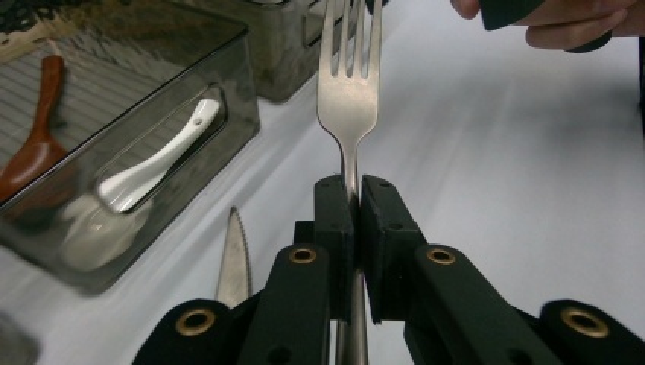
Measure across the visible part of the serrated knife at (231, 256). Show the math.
Real size: about 1.5 cm
Opposite edges: (222, 255), (249, 260)
Size in the image = sqrt((249 - 222)^2 + (260 - 255)^2) = 27 px
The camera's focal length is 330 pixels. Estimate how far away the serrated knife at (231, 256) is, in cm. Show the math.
Distance = focal length * real size / size in the image = 330 * 1.5 / 27 = 18.3 cm
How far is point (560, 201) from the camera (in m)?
0.214
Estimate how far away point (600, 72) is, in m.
0.304
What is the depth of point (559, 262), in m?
0.188
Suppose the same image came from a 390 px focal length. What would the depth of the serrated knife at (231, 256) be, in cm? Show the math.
Distance = focal length * real size / size in the image = 390 * 1.5 / 27 = 21.7 cm
